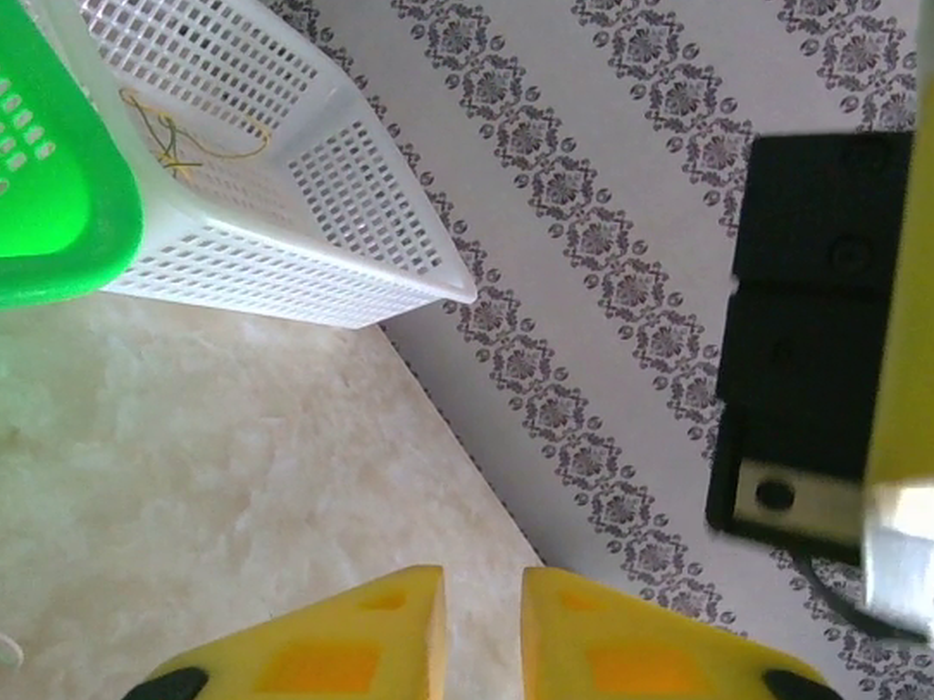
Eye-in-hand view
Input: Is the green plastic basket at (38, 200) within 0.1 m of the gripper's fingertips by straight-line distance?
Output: no
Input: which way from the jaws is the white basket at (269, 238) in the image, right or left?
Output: left
